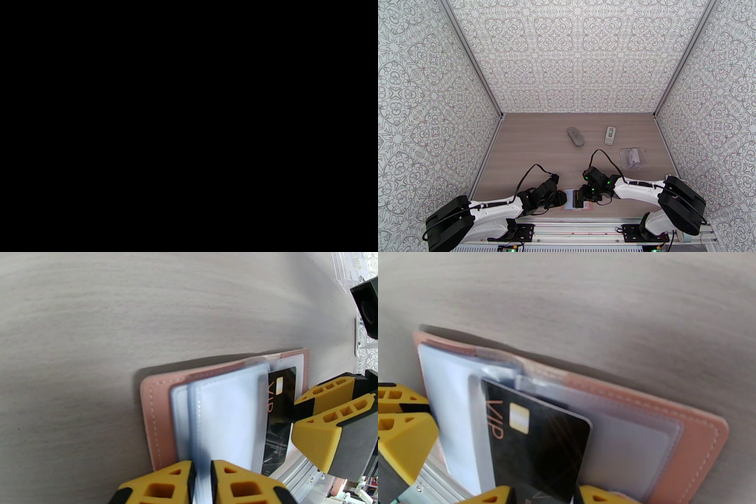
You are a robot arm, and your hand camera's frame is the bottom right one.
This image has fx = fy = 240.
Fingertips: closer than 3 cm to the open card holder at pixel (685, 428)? Nope.
